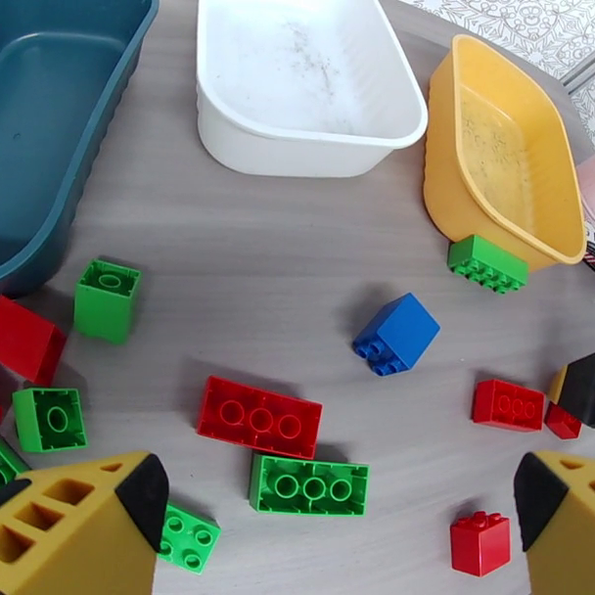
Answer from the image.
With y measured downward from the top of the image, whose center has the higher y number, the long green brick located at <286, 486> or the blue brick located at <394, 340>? the long green brick
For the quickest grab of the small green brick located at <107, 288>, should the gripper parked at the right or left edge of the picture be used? left
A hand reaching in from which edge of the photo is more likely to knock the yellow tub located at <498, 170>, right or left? right
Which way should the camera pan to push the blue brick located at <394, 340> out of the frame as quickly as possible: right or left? left
